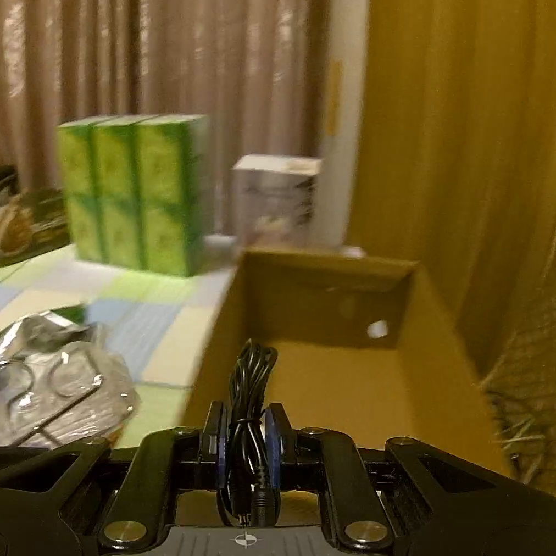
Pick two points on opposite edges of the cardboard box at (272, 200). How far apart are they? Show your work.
True size: about 12.9 cm
Edge pixels: (234, 199), (313, 202)
Size in pixels = sqrt((313 - 234)^2 + (202 - 199)^2) = 79 px
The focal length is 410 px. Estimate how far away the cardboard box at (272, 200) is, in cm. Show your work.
Depth = focal length * true size / size in pixels = 410 * 12.9 / 79 = 66.9 cm
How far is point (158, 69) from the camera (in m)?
1.36
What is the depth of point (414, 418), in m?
0.41
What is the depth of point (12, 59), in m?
1.33
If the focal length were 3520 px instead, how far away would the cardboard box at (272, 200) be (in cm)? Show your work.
Depth = focal length * true size / size in pixels = 3520 * 12.9 / 79 = 574.8 cm
